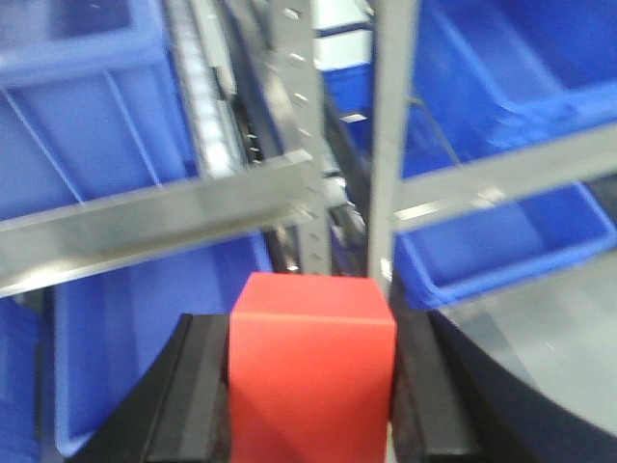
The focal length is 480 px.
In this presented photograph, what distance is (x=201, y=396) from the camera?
3.18 inches

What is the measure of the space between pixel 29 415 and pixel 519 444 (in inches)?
40.52

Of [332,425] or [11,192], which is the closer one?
[332,425]

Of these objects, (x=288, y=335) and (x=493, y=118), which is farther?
(x=493, y=118)

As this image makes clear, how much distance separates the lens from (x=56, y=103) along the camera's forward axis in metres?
0.369

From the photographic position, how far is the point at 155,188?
0.439m

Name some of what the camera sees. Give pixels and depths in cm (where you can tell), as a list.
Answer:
- white roller track (197, 87): 61.9 cm
- red block (311, 371): 9.2 cm
- perforated upright post (301, 124)

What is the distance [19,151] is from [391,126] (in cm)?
36.9

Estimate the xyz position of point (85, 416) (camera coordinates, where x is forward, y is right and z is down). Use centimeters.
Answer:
(77.9, -36.7, 32.7)

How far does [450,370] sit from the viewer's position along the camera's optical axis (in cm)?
8.9

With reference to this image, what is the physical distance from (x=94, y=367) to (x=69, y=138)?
21.93 inches

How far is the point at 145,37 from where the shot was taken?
0.349 meters

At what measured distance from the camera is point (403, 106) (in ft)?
1.758

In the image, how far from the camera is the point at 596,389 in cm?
122.3

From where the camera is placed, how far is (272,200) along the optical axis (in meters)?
0.513

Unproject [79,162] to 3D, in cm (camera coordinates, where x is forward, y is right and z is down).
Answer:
(42.4, -20.5, -4.7)

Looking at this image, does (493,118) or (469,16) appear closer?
(493,118)
